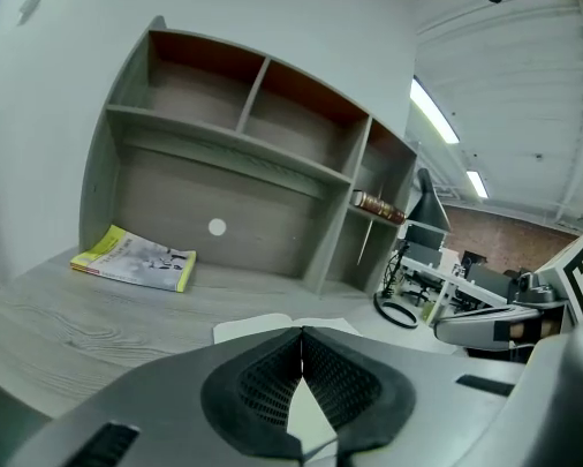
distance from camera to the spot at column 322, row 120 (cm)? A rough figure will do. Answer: 51 cm
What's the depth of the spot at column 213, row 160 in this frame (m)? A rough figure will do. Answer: 0.43 m
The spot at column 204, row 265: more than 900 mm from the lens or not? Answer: no
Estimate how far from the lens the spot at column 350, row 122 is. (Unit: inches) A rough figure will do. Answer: 19 in
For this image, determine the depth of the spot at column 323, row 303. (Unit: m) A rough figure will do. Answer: 0.45 m
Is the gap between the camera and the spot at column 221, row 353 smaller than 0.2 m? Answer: yes
